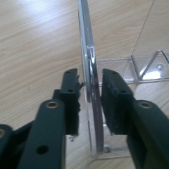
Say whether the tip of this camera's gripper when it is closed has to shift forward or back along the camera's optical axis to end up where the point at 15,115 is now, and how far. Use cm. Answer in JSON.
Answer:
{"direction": "forward", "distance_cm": 9.8}

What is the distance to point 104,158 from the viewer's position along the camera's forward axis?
0.178 meters

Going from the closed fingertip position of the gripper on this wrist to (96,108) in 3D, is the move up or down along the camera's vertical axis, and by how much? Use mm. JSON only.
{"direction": "down", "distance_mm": 19}

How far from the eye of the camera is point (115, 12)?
308mm

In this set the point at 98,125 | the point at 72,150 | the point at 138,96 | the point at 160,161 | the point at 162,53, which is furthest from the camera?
the point at 162,53

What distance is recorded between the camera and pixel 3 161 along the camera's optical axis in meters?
0.051

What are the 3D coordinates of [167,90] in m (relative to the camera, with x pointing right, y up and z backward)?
(0.118, -0.009, -0.219)

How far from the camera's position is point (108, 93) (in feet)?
0.307

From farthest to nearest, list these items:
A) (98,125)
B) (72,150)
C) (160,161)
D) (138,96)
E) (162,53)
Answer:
(162,53)
(138,96)
(72,150)
(98,125)
(160,161)

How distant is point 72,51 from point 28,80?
0.283 feet

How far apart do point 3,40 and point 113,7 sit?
0.228 metres

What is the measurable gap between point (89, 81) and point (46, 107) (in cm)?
3.3

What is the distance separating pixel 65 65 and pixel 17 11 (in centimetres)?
18.3

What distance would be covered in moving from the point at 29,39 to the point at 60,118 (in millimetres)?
248

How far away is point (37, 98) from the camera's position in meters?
0.218

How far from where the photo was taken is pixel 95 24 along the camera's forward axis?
292 millimetres

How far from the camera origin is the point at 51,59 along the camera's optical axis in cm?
25.2

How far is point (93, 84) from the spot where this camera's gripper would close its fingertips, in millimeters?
15

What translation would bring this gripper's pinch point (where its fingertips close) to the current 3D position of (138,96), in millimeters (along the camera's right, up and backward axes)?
(74, -22, -108)

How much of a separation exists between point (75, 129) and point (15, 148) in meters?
0.035

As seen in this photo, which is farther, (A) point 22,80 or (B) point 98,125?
(A) point 22,80

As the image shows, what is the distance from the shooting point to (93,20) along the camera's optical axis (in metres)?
0.298

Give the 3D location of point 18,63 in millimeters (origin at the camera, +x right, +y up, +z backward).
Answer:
(-111, 35, -250)

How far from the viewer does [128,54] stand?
25.3cm

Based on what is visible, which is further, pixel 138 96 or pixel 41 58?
pixel 41 58

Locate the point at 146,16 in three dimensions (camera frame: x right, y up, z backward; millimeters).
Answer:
(120, 132, -299)

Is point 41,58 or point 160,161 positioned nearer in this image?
point 160,161
